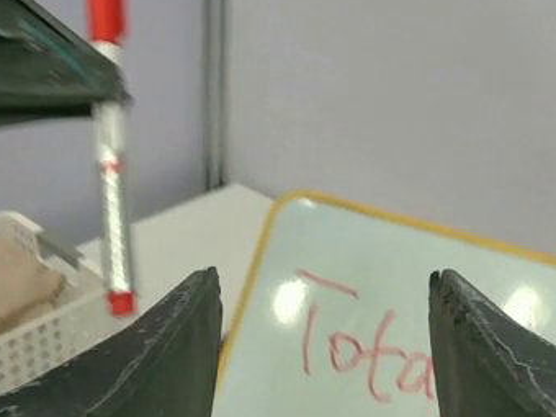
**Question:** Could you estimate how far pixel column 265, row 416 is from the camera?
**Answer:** 51.3 centimetres

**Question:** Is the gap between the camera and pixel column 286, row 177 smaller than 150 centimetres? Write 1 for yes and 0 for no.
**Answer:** 1

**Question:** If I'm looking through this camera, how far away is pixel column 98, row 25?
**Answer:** 26.0 centimetres

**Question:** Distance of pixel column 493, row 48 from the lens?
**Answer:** 76.3 centimetres

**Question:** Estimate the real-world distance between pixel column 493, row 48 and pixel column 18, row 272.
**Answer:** 54.9 centimetres

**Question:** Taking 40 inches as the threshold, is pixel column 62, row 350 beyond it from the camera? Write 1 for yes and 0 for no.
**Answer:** 0

